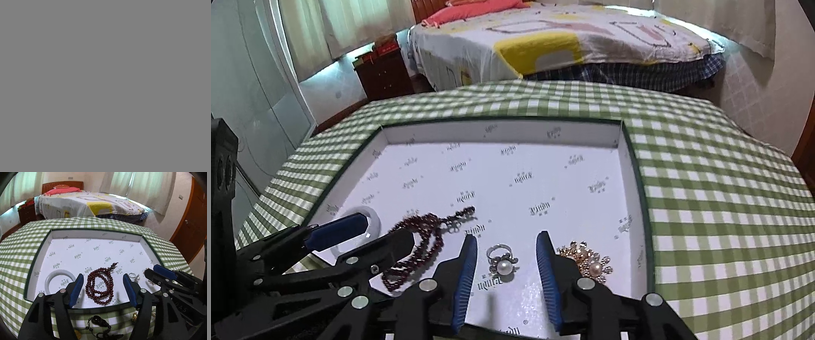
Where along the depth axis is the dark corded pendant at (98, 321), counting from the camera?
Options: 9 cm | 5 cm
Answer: 9 cm
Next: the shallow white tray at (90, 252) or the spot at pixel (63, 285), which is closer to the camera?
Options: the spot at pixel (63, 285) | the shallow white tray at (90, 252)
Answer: the spot at pixel (63, 285)
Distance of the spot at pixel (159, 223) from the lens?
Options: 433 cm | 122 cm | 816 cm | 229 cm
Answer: 122 cm
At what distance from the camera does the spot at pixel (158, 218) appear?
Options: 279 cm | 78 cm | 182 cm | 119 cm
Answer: 119 cm
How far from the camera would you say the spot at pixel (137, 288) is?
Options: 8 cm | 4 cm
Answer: 8 cm
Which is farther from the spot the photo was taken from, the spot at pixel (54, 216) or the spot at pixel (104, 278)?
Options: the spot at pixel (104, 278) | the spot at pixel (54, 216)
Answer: the spot at pixel (54, 216)
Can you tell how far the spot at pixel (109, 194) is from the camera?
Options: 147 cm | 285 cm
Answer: 147 cm
